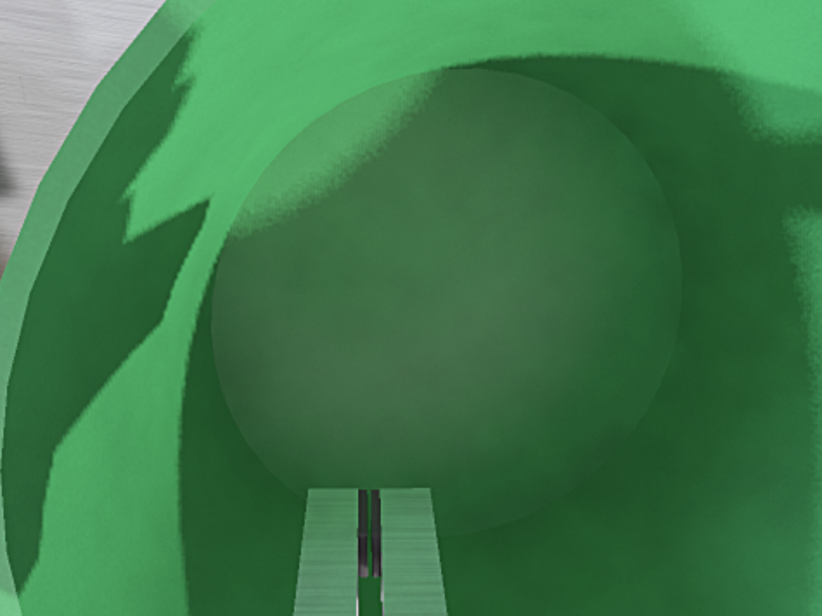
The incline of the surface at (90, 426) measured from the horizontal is 82 deg.
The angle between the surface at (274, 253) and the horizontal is 0 deg.
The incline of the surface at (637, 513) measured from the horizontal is 80 deg.
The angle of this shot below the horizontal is 71 deg.
